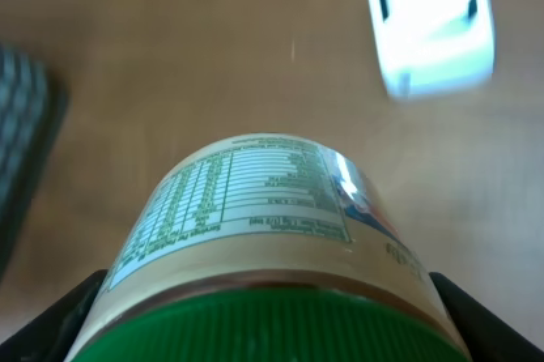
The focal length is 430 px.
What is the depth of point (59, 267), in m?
0.514
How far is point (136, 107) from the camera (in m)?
0.527
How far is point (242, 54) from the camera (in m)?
0.485
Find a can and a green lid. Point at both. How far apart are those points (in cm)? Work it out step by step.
Can: pixel (266, 272), depth ≈ 6.4 cm
Green lid: pixel (275, 331), depth ≈ 5.7 cm
Gap across the image ≈ 0.6 cm
Depth gap = 6.4 - 5.7 = 0.7 cm
Distance = sqrt(gap across the image^2 + depth gap^2) = sqrt(0.6^2 + 0.7^2) = 0.9 cm
